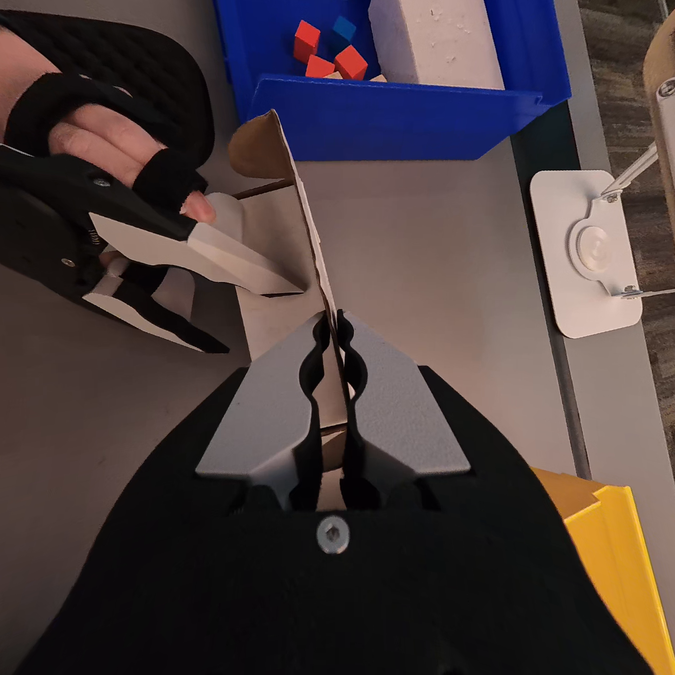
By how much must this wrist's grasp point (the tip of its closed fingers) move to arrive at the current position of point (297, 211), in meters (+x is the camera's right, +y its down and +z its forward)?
(-0.023, -0.063, 0.017)

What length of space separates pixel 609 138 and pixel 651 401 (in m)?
1.903

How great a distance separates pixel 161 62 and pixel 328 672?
383mm

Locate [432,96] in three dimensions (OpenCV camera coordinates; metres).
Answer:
(0.076, -0.192, 0.226)

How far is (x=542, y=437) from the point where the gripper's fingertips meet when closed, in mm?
352

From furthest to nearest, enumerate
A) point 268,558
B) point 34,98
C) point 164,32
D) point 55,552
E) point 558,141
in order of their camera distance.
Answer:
point 558,141
point 164,32
point 55,552
point 34,98
point 268,558

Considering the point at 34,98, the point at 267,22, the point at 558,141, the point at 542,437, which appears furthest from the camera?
the point at 558,141

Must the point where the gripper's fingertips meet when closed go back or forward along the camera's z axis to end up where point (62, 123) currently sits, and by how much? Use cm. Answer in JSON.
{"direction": "back", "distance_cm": 1.9}

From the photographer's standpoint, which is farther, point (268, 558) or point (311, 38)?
point (311, 38)

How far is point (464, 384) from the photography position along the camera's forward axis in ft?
1.073

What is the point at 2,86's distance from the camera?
14.1 cm

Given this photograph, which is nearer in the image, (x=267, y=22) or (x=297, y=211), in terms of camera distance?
(x=297, y=211)

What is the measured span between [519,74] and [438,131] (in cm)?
11.3

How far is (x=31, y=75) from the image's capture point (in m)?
0.149

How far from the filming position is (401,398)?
0.083m

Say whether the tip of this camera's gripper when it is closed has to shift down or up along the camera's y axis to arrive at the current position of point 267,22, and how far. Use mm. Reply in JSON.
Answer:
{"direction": "up", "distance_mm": 311}

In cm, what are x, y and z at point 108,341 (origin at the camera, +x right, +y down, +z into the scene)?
(-19.2, 0.4, 23.7)

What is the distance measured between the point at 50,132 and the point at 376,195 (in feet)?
0.855

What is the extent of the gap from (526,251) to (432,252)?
0.461 feet

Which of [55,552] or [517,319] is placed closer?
[55,552]

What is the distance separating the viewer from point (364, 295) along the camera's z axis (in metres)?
0.302

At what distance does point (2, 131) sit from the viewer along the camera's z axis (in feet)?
0.466

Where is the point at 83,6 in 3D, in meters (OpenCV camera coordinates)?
(-0.223, -0.291, 0.249)

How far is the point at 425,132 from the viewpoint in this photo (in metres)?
0.277

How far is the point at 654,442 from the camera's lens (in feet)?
1.323

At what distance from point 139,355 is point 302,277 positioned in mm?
173

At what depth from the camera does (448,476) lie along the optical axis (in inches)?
2.50
